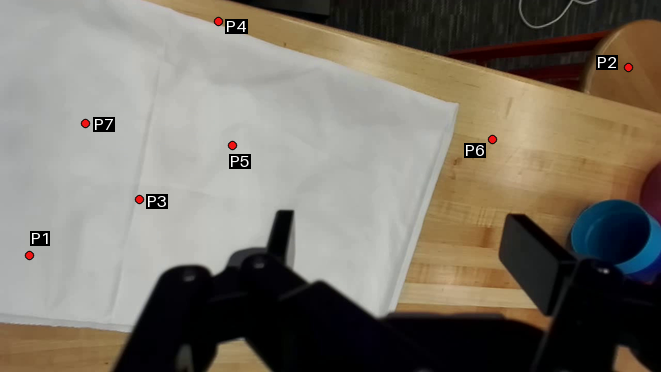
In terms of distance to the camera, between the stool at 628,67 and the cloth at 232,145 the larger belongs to the stool.
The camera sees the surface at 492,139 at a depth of 45.3 cm.
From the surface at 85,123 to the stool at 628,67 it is 112.5 cm.
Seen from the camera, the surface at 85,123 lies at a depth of 33.0 cm.
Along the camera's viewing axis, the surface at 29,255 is 33.7 cm out.
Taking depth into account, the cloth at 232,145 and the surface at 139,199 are 9.9 cm apart.
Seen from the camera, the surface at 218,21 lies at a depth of 35.2 cm.
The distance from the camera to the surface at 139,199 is 35.4 cm.
